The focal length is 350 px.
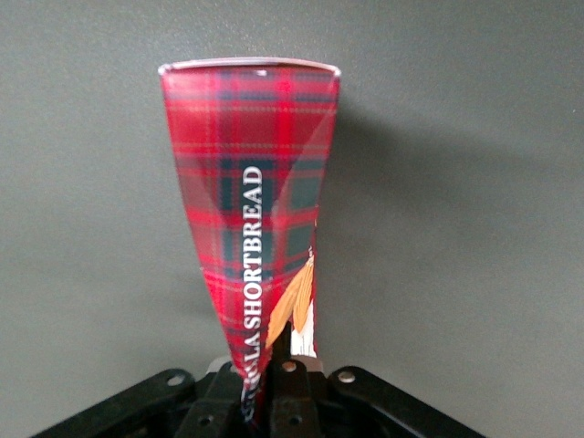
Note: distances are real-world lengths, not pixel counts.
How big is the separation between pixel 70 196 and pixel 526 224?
258 millimetres

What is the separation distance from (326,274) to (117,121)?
0.142 metres

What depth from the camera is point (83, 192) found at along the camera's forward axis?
198mm

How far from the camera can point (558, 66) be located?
6.74 inches

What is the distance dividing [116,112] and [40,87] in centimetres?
3.9

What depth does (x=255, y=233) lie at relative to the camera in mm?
84

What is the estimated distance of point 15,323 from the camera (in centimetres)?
22.9

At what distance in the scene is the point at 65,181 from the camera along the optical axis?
0.196 metres

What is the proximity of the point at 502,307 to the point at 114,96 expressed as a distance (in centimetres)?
25.1

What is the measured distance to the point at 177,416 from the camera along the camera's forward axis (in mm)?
105

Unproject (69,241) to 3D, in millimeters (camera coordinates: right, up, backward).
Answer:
(-133, -10, -208)

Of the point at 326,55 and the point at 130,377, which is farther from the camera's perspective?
the point at 130,377

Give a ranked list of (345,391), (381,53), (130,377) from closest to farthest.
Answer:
(345,391), (381,53), (130,377)

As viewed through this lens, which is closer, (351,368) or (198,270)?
(351,368)

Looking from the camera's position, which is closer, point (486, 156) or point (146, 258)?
point (486, 156)

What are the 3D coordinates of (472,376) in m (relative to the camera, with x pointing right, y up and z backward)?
(0.118, -0.101, -0.233)

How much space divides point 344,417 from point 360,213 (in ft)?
0.376

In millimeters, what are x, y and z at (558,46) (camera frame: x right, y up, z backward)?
(126, 84, -168)

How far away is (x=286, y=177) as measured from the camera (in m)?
0.082

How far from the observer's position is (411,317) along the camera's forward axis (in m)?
0.219

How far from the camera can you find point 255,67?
74 millimetres

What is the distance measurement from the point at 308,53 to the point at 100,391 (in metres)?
0.257

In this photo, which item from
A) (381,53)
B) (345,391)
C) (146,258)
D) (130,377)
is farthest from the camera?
(130,377)
